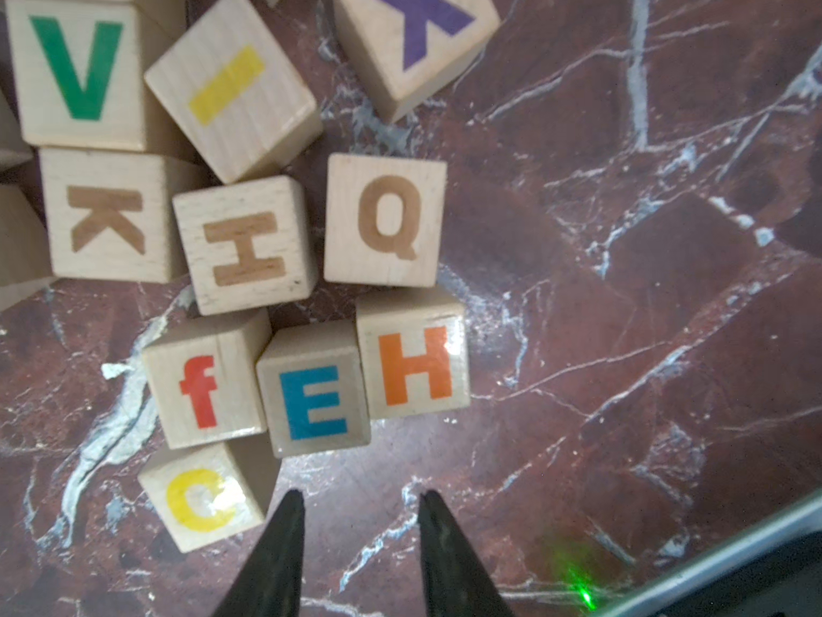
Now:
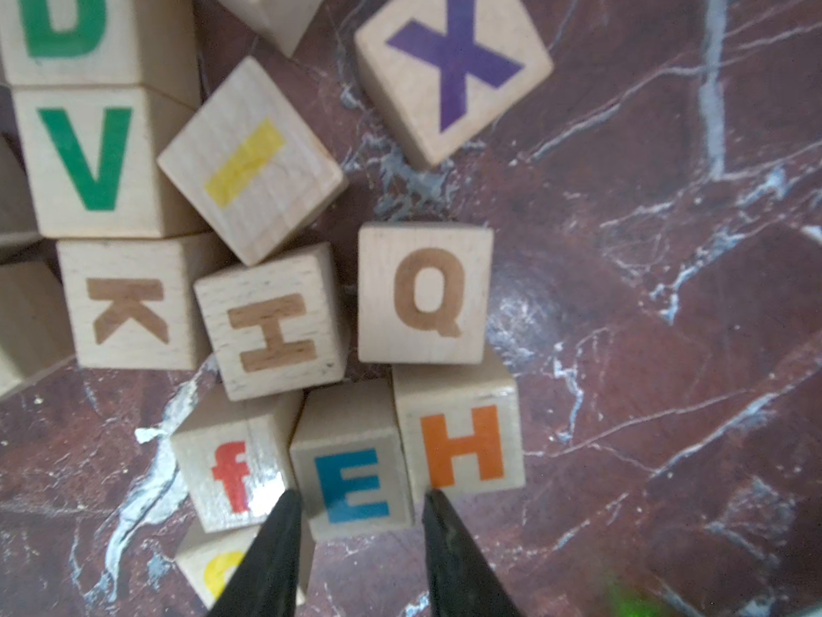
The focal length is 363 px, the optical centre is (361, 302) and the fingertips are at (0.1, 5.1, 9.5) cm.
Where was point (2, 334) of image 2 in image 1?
out of view
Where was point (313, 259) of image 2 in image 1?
[286, 181]
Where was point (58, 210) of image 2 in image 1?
[44, 117]
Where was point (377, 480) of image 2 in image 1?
[337, 397]
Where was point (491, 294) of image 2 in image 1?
[445, 227]
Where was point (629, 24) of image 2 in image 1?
[570, 8]
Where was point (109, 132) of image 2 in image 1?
[99, 45]
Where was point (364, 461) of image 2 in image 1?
[326, 377]
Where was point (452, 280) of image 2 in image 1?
[409, 206]
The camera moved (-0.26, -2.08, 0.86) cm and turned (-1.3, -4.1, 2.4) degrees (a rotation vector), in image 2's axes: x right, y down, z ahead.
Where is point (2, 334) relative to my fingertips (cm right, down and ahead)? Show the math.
In image 1: out of view, so can't triangulate
Estimated depth: about 9.4 cm
Right of the camera = (x - centre x) * depth / focal length = (2 - 361) * 9.4 / 363 = -9.3 cm
Down from the camera = (y - centre y) * depth / focal length = (334 - 302) * 9.4 / 363 = 0.8 cm
Offset = (right, down, depth) - fingertips = (-9.3, 0.8, 9.4) - (0.1, 5.1, 9.5) = (-9.4, -4.3, -0.1) cm
Between the fingers? no
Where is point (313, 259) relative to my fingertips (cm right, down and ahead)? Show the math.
In image 1: (286, 181)
Lens distortion: small
With the camera's turn undone = (286, 181) rotated by (1.3, 4.1, -2.4) degrees = (307, 176)
Parallax in y = 176 - 259 = -83 px
Pixels from centre = 176 - 302 = -126 px
Depth = (focal length * move down - pixels from centre * move ahead) / parallax = (363 * (-2.08) - (-126) * 0.86) / (-83) = (-755.04 - (-108.36)) / (-83) = -646.68 / (-83) = 7.8 cm
Right of the camera = (x - centre x) * depth / focal length = (313 - 361) * 7.8 / 363 = -1.0 cm
Down from the camera = (y - centre y) * depth / focal length = (259 - 302) * 7.8 / 363 = -0.9 cm
Offset = (right, down, depth) - fingertips = (-1.0, -0.9, 7.8) - (0.1, 5.1, 9.5) = (-1.1, -6.0, -1.7) cm
Between the fingers? no
